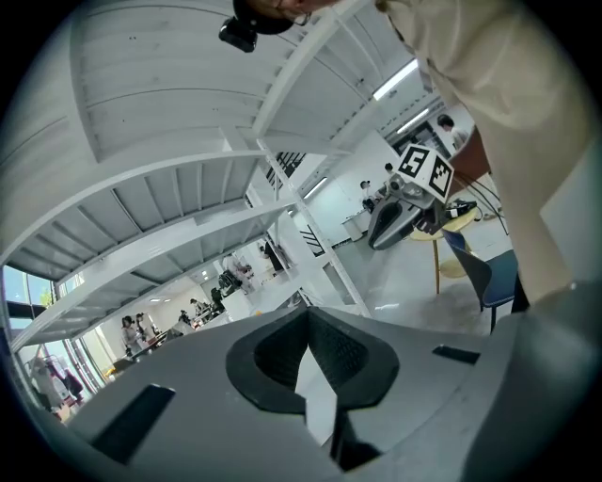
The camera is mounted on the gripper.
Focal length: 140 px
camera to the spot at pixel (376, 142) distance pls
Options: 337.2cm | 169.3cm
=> 337.2cm
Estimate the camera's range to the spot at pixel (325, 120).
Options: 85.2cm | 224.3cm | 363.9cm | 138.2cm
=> 224.3cm
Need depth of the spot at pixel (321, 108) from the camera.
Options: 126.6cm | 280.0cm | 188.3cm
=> 188.3cm
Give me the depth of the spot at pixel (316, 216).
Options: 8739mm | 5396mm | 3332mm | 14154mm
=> 5396mm
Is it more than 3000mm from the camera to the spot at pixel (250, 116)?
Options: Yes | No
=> No
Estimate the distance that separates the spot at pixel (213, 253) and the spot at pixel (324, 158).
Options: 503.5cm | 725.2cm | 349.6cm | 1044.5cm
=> 349.6cm
